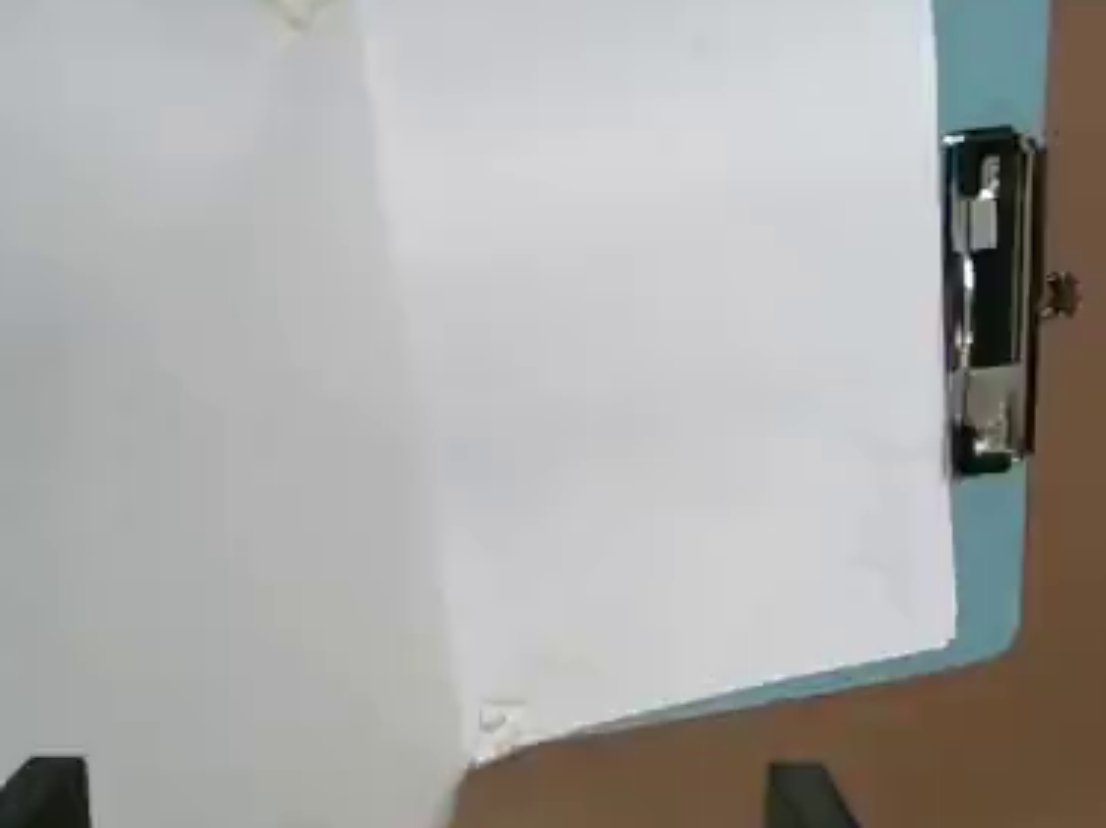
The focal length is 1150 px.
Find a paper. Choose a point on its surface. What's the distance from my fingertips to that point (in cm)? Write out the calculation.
Where the fingertips would meet: at (435, 779), depth ≈ 15.6 cm
Paper: at (657, 131), depth ≈ 29.3 cm
Ahead = object depth - fingertip depth = 29.3 - 15.6 = 13.7 cm
Right of the fingertips ≈ 5.0 cm
Down from the fingertips ≈ -12.1 cm
Total distance = √(ahead² + right² + down²) = √(13.7² + 5.0² + (-12.1)²) = 18.9 cm
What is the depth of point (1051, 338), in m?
0.333
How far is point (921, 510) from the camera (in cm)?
33.5
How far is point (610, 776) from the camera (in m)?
0.337
